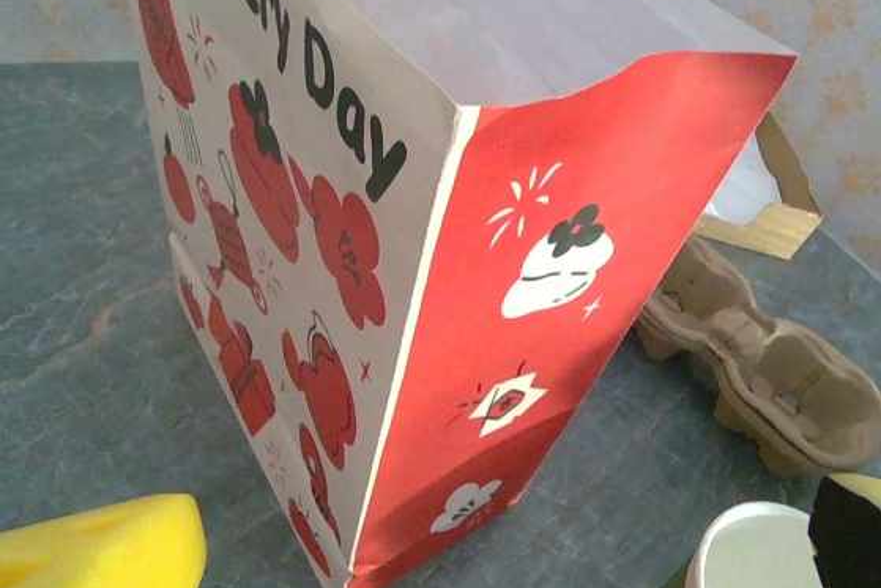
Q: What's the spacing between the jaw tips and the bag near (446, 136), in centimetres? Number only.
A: 6.0
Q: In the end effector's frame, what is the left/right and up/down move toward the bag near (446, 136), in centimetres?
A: 1.0 to the left, 4.9 up
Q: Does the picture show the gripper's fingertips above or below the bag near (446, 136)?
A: below
